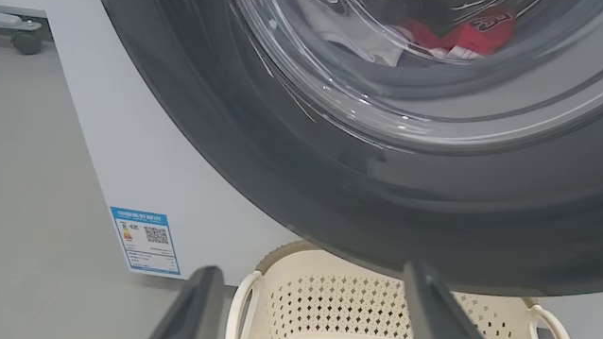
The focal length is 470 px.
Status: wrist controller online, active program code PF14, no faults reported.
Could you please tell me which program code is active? The active program code is PF14.
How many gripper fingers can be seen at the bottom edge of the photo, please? Two gripper fingers can be seen.
Does pixel (94, 179) appear closer to the camera than pixel (361, 196) in this picture? True or false? False
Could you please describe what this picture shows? A gripper is in front of a white front-loading washing machine with red and white clothes behind its round door, and a cream basket with holes sits below.
Distance of the clothes located at (453, 41) from the lens in centimeters? Just the number. 34.6
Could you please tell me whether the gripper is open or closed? The gripper is open.
